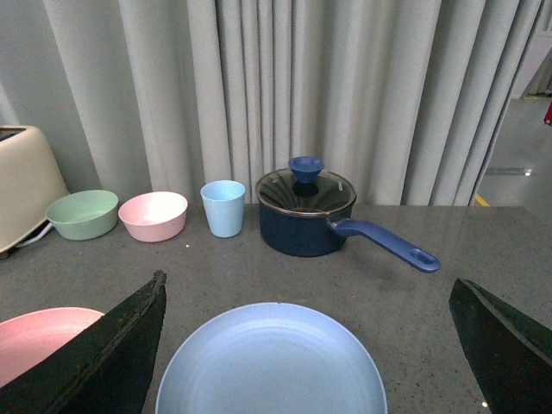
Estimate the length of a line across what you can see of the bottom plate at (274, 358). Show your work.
Real size ≈ 21.0 cm
Edge pixels: (172, 358), (371, 358)
Apparent size = 371 - 172 = 199 px
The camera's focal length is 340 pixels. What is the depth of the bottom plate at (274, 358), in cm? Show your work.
Depth = focal length × real size / apparent size = 340 × 21.0 / 199 = 35.9 cm
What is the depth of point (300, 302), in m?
0.486
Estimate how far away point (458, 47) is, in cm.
55.8
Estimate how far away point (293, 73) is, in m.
0.605
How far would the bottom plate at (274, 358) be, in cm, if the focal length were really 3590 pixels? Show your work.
Depth = focal length × real size / apparent size = 3590 × 21.0 / 199 = 378.8 cm
